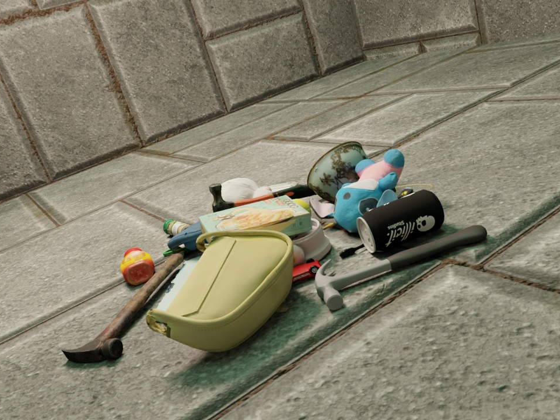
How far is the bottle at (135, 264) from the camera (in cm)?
122.8
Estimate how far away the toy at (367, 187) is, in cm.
112.4
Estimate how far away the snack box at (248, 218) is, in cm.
105.4
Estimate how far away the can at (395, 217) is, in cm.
99.1
